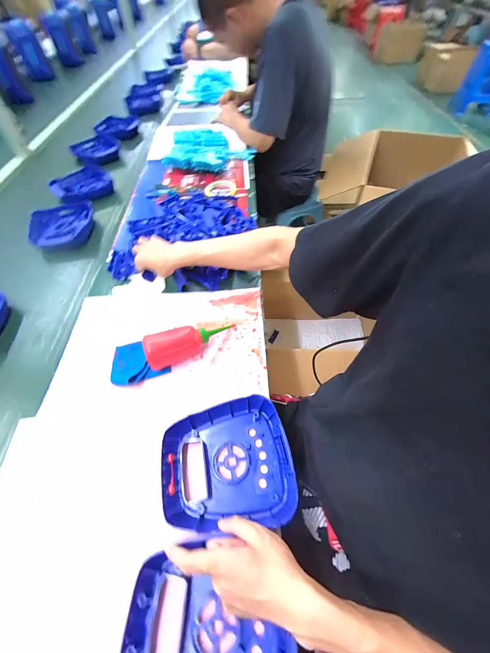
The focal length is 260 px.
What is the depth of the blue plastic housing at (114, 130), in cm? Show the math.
Endpoints: (93, 128), (138, 129)
True span ≈ 18.9 cm
Span in the image = √((138 - 93)² + (129 - 128)²) = 45 px
Distance from the camera = focal length × true span / span in the image = 260 × 18.9 / 45 = 109.2 cm
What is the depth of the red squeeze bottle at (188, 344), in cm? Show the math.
Endpoints: (143, 349), (235, 325)
True span ≈ 17.9 cm
Span in the image = √((235 - 143)² + (349 - 325)²) = 95 px
Distance from the camera = focal length × true span / span in the image = 260 × 17.9 / 95 = 49.0 cm
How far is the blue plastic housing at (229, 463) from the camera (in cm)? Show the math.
Endpoints: (217, 405), (217, 531)
True span ≈ 18.7 cm
Span in the image = 531 - 405 = 126 px
Distance from the camera = focal length × true span / span in the image = 260 × 18.7 / 126 = 38.6 cm
